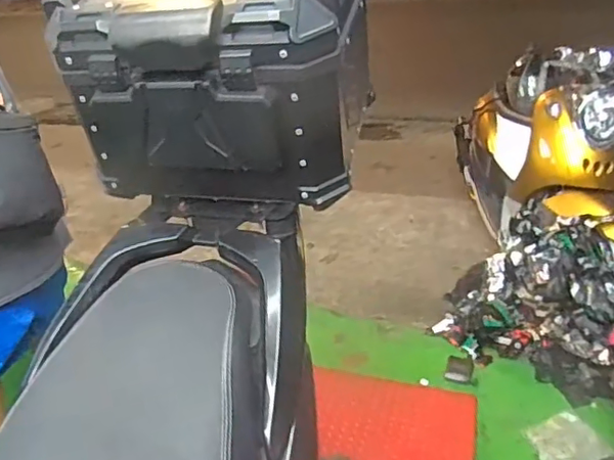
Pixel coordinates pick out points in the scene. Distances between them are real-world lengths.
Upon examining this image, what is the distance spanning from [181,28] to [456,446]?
4.709 feet

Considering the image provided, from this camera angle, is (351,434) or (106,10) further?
(351,434)

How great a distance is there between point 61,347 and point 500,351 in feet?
5.448

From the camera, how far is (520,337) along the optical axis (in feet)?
6.801

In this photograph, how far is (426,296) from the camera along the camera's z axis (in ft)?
8.613

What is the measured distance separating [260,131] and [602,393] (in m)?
1.639

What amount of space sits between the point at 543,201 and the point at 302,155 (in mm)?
1798

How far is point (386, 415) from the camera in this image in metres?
1.806

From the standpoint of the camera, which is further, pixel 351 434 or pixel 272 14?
pixel 351 434

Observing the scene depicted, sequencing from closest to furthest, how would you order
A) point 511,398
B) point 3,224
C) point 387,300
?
point 3,224, point 511,398, point 387,300

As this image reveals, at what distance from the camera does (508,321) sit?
2.102 meters

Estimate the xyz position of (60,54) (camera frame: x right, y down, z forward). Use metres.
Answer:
(-0.336, -0.239, 0.736)

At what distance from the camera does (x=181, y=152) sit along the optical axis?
78.6 cm

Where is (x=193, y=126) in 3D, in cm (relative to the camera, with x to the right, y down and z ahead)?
(-15.4, -14.1, 75.4)

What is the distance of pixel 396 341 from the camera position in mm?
2182

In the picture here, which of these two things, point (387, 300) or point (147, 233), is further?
point (387, 300)

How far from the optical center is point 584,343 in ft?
6.585

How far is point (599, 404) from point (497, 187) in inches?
46.65

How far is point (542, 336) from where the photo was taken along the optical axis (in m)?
2.056

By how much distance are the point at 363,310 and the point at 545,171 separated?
3.020ft

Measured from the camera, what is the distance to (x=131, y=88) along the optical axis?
28.96 inches

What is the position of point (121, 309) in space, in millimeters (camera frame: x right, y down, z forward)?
(-255, 107, 763)

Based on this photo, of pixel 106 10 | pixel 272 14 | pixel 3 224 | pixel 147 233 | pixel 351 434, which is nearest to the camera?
pixel 272 14
